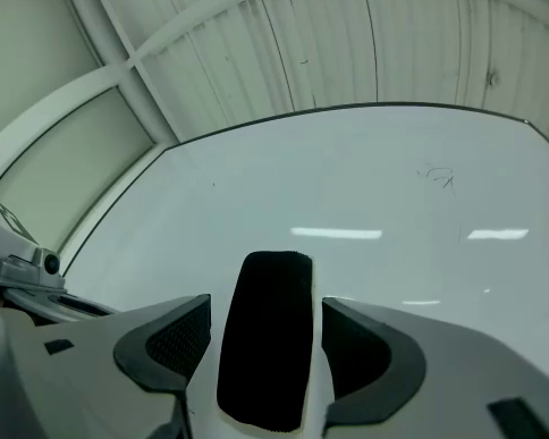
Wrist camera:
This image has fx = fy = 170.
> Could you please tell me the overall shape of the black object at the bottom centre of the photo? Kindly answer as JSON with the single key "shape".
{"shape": "rectangular with rounded corners"}
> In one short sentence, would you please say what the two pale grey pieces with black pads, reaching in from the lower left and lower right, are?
They are the two fingers of a gripper.
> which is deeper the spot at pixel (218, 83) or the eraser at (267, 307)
The spot at pixel (218, 83).
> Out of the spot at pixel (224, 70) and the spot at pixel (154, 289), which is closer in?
The spot at pixel (154, 289).
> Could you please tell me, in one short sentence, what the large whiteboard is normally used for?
It is normally used for writing or drawing with markers that can be wiped off.
